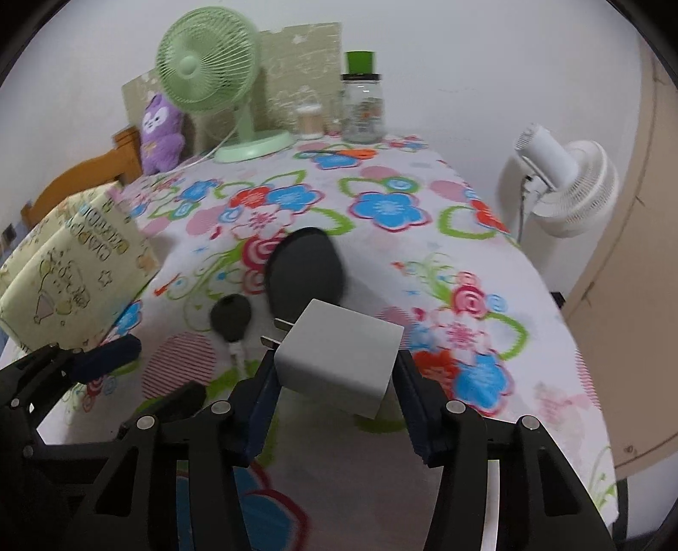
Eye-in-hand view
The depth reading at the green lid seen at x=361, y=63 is 35.1 cm.
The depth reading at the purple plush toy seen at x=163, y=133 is 43.9 cm.
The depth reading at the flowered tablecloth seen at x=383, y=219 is 24.5 cm.
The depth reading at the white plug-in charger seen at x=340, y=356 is 9.7 cm.
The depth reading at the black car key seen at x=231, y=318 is 16.4 cm.
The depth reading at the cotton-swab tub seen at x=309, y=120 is 47.8 cm.
